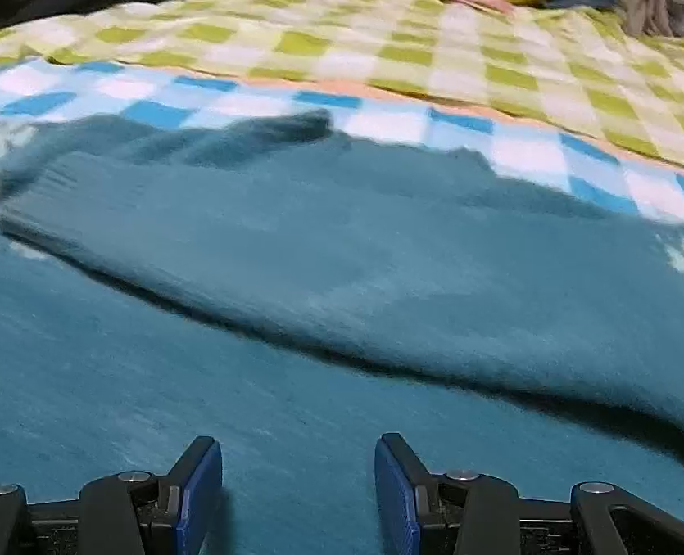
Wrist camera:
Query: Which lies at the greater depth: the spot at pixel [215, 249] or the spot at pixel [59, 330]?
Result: The spot at pixel [215, 249].
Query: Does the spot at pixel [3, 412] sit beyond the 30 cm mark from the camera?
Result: No.
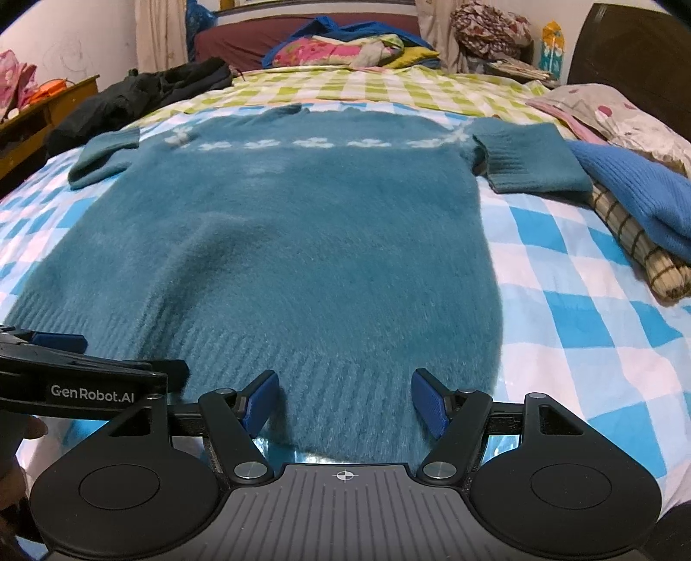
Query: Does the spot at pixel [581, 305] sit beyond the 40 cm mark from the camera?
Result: No.
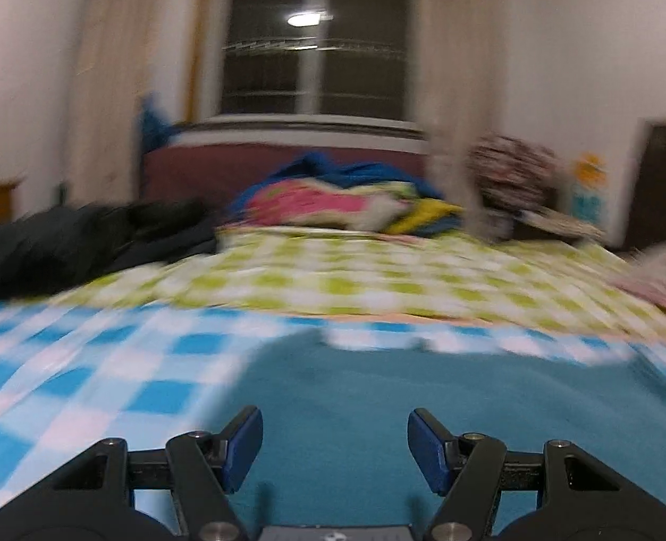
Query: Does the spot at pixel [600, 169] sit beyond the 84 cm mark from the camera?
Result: Yes.
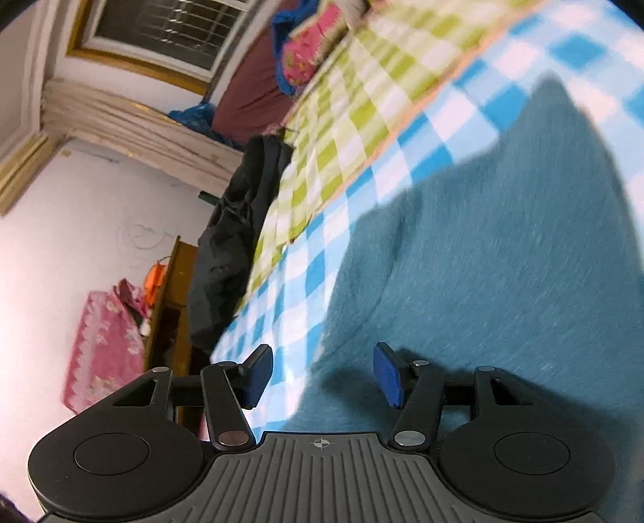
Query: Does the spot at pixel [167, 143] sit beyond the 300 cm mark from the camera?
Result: No.
